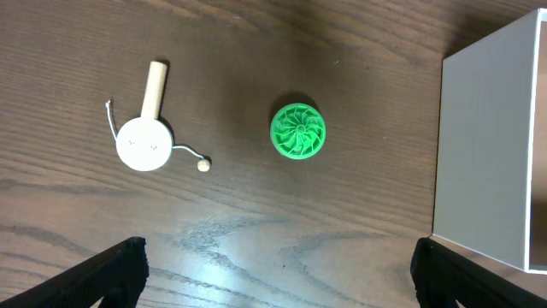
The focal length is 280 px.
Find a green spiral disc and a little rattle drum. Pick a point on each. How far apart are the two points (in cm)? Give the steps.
Green spiral disc: pixel (297, 127), depth ≈ 25.2 cm
Little rattle drum: pixel (145, 146), depth ≈ 25.9 cm
Gap in the image plane ≈ 14.2 cm
Depth gap = 25.9 − 25.2 = 0.7 cm
Straight-line distance = √(gap in the image plane² + depth gap²) = √(14.2² + 0.7²) = 14.2 cm
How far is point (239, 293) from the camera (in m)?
0.272
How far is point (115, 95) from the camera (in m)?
0.268
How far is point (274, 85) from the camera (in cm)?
28.1
